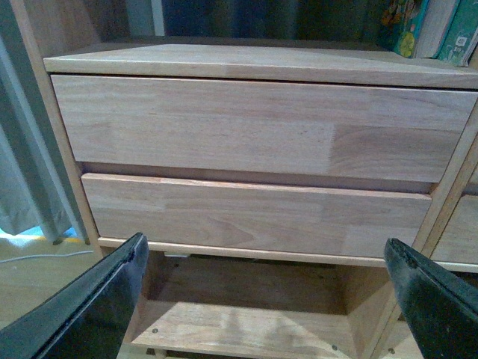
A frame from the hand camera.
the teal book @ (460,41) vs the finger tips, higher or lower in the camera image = higher
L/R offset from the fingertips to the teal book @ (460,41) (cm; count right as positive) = 28
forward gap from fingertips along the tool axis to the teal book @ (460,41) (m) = 0.35
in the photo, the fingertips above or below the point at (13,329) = above
